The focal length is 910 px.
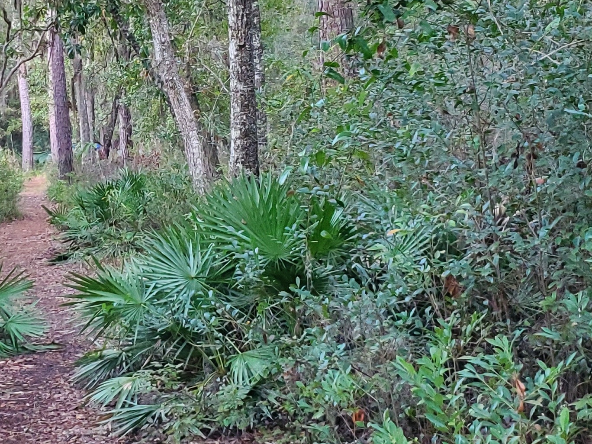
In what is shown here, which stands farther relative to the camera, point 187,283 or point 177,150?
point 177,150

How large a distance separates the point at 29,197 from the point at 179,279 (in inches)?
598

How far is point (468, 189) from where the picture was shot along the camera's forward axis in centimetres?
392

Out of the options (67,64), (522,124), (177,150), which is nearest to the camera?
(522,124)

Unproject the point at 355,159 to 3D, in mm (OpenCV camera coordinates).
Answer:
(281, -318, 4739)

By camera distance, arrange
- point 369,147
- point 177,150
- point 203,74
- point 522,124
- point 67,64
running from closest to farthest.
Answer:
1. point 522,124
2. point 369,147
3. point 203,74
4. point 177,150
5. point 67,64

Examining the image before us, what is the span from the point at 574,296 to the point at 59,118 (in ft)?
60.3

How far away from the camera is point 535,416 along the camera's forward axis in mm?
3888

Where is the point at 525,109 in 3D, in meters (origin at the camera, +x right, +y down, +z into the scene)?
(0.87, -0.45, 3.81)

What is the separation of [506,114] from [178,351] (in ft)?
8.66

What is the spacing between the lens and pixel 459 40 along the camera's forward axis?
417cm

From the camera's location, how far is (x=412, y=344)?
4012 mm

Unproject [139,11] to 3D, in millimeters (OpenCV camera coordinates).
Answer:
(-1914, -2595, 11030)

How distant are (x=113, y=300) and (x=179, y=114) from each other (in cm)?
436

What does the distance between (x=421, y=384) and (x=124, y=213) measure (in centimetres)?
915

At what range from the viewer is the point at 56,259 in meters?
11.4

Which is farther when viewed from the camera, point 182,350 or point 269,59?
point 269,59

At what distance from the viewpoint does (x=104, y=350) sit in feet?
20.4

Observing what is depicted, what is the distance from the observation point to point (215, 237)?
5.74 m

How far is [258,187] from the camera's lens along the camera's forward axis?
5740 mm

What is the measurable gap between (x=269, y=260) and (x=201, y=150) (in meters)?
4.90

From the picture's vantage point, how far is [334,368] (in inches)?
156

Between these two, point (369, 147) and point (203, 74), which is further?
point (203, 74)
